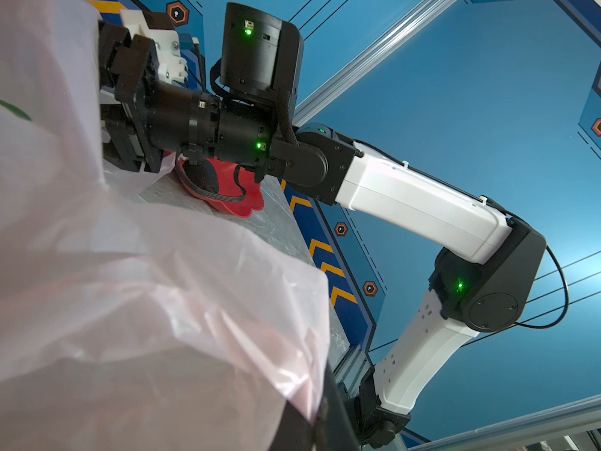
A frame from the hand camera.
Q1. Guess how far the spot at pixel x=566, y=114 is from the lens. Roughly is fine.
A1. It's about 0.58m away.

Q2. Distance from camera: which is greater, the spot at pixel x=480, y=285 or the spot at pixel x=243, y=46?
A2. Probably the spot at pixel x=480, y=285.

Q3. Guess how far the spot at pixel x=588, y=208 is from the lens. Roughly is fine.
A3. 0.55m or so.

Q4. How much more distant than the spot at pixel x=298, y=189 is the spot at pixel x=587, y=136? Roughly is fine.
A4. 0.32m more distance.

Q5. The spot at pixel x=336, y=303 closer than 0.4m to the lens? Answer yes or no.
A5. no

